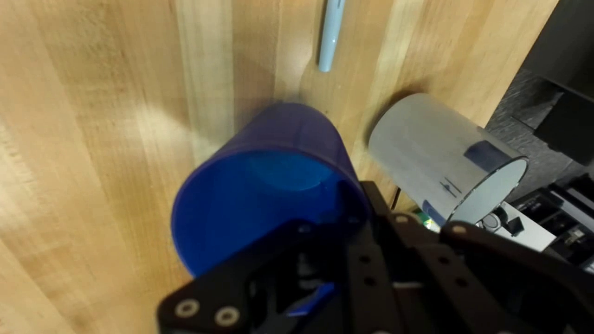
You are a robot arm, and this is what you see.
Prompt: From this photo, how wide is the grey cylindrical mug?
Response: 69 mm

Prompt: Longest side of the grey cylindrical mug — how long?
Response: 110 mm

